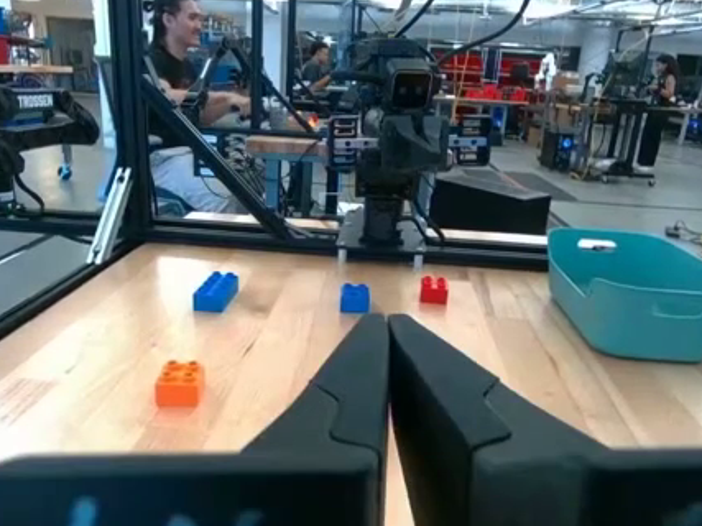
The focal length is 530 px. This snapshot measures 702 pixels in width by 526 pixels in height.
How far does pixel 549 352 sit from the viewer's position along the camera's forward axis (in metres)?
0.53

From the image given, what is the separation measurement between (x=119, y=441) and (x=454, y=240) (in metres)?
0.58

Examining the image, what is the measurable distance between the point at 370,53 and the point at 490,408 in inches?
24.27

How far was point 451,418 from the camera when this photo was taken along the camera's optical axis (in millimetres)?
73

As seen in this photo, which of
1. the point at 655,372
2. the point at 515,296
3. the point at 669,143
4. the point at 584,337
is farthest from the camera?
the point at 669,143

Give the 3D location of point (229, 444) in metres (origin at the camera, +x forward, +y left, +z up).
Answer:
(0.376, 0.086, -0.128)

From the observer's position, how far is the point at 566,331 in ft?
1.90

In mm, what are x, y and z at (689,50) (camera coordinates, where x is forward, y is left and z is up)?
(4349, -2784, 1750)

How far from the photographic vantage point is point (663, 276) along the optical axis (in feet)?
2.09

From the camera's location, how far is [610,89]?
174.16 inches

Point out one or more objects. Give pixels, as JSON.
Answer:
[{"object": "person", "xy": [175, 38]}]

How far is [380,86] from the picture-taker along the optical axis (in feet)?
2.06

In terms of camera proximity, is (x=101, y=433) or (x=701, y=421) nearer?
(x=101, y=433)

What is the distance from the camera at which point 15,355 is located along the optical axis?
47.0cm

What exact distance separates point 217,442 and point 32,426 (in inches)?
5.36

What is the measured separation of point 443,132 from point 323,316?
9.27 inches

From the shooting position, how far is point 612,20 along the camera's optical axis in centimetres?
434.6

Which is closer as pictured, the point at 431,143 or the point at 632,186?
the point at 431,143
